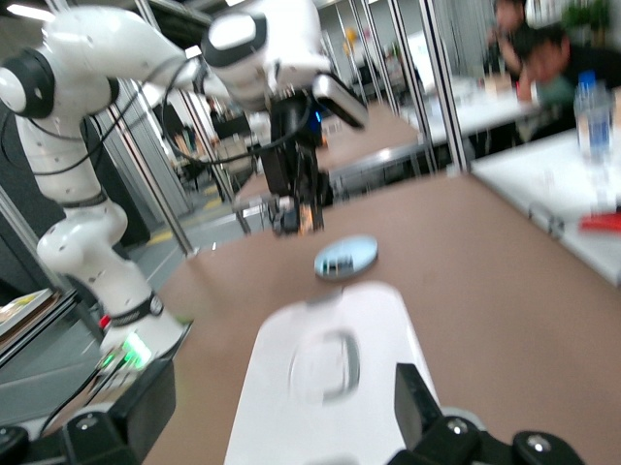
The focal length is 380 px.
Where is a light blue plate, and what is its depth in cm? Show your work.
Location: (350, 256)
Endpoints: (315, 271), (377, 246)
Apparent span = √((377 - 315)² + (271 - 246)²) = 67 px
True span ≈ 17.9 cm
Depth = focal length · true span / apparent span = 380 · 17.9 / 67 = 101.5 cm
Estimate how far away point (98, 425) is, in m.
0.105
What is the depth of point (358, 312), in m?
0.561
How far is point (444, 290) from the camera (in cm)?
77.5
